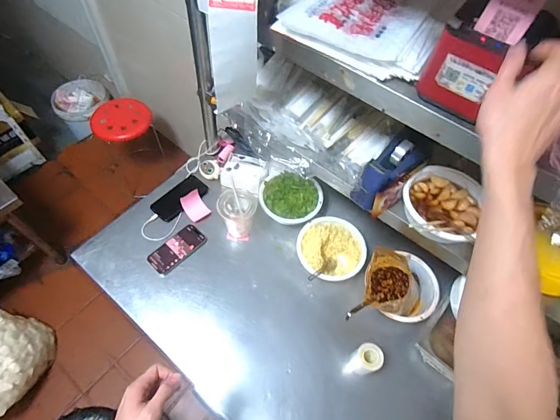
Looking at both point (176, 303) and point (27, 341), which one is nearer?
point (176, 303)

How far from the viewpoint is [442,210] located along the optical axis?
69.4 cm

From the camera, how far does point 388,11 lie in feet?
2.00

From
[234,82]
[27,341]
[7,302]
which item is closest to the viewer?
[234,82]

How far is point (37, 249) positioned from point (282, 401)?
1345 millimetres

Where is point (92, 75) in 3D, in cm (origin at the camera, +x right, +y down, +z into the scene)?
(-122.6, -88.3, 225.8)

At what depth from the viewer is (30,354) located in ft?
4.19

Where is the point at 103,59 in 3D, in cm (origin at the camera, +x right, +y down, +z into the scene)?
(-104.9, -89.2, 204.6)

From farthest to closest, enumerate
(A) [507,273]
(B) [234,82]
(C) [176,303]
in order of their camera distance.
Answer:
(C) [176,303] > (B) [234,82] > (A) [507,273]

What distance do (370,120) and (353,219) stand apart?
0.905 feet

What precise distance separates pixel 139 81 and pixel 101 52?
24.6 centimetres

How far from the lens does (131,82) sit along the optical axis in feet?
7.03

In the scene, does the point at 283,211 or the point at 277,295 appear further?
the point at 283,211

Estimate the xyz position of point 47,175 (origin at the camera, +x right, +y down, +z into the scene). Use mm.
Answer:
(-1307, -192, 1932)

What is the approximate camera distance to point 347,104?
822 millimetres

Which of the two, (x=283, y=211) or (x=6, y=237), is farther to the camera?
(x=6, y=237)

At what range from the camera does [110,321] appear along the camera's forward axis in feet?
5.07

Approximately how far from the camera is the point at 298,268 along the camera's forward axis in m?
0.90

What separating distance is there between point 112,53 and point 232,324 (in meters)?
1.91

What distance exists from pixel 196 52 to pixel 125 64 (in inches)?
60.36

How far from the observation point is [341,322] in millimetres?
829

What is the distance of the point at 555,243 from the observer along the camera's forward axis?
44.9 centimetres

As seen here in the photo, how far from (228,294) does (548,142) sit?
0.68 metres
